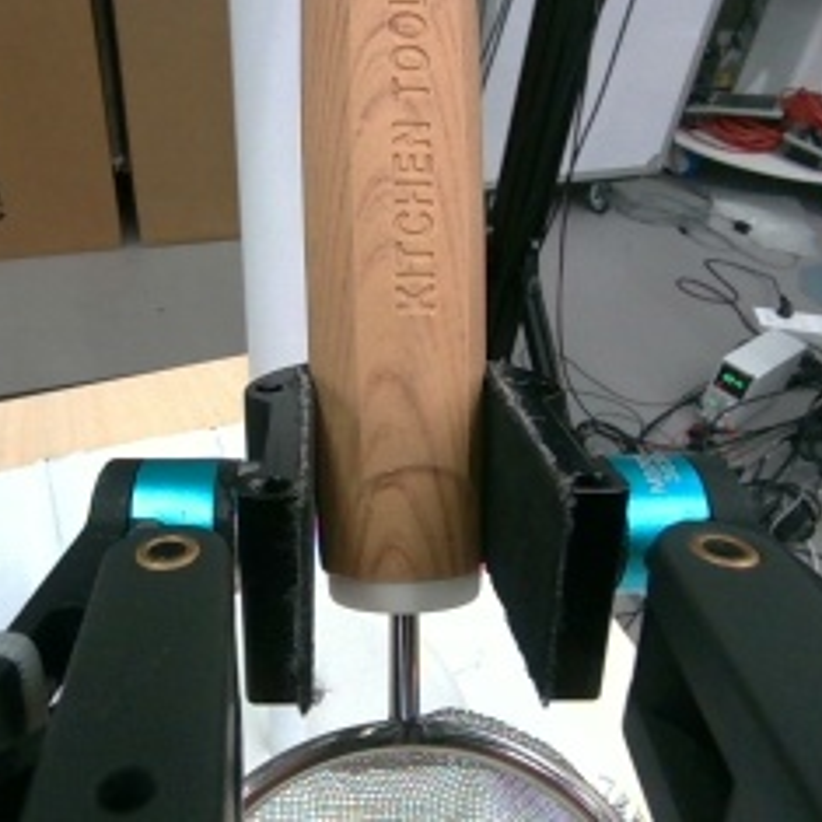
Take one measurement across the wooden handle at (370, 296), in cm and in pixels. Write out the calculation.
Real span ≈ 2.3 cm
Edges: (310, 298), (481, 295)
Span in the image = √((481 − 310)² + (298 − 295)²) = 171 px
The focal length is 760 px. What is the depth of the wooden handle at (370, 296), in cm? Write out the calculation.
Distance = focal length × real span / span in the image = 760 × 2.3 / 171 = 10.2 cm
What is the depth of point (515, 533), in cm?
8.9
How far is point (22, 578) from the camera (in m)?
0.488
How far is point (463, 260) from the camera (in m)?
0.098
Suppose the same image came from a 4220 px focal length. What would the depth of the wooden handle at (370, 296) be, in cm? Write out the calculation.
Distance = focal length × real span / span in the image = 4220 × 2.3 / 171 = 56.8 cm
